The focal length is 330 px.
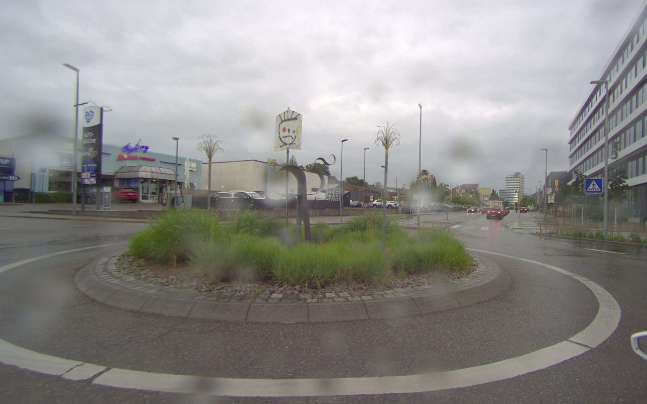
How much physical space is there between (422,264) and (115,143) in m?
39.7

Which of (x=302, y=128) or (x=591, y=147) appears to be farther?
(x=591, y=147)

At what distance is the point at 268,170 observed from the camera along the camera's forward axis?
51.1 metres

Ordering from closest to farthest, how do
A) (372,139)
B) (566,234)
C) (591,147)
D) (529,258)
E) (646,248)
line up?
(372,139) < (529,258) < (646,248) < (566,234) < (591,147)

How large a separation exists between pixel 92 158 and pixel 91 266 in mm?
17728

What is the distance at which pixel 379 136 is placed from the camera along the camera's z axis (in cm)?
713

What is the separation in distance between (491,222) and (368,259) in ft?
146

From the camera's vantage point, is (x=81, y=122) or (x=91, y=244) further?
(x=81, y=122)

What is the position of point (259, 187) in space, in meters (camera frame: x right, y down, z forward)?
(-10.17, -2.45, 50.82)

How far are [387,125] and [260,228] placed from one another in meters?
4.96

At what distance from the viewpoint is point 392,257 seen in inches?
257

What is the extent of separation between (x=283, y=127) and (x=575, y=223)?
756 inches

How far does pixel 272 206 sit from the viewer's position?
2810 centimetres

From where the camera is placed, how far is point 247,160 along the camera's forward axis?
163ft

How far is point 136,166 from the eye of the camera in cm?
3448

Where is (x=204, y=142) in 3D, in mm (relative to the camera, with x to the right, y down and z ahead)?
(-3022, -1481, 8234)

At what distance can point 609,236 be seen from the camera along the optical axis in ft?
55.6

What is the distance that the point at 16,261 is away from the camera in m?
7.31

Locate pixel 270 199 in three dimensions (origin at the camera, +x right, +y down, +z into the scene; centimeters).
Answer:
(-474, -39, 2804)

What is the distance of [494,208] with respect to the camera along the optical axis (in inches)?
1741

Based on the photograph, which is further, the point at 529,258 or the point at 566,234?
the point at 566,234

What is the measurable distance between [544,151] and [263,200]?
19.9 m

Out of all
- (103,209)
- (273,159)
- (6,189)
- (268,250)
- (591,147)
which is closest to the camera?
(268,250)
